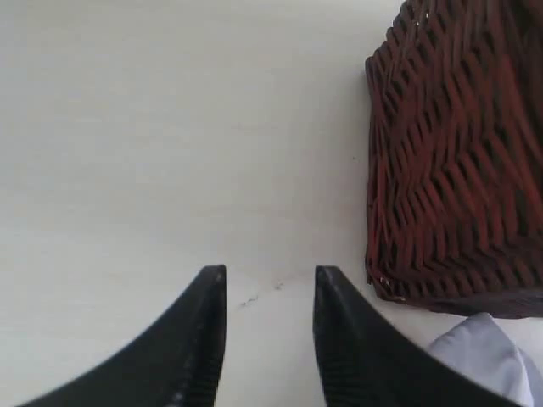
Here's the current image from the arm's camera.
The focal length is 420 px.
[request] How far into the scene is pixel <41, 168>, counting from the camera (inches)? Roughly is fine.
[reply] 13
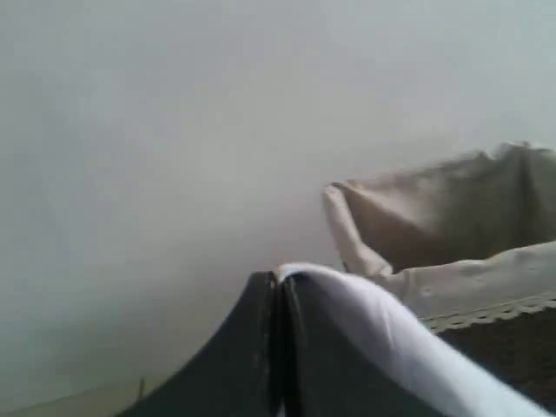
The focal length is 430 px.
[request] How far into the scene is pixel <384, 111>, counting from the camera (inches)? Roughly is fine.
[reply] 26
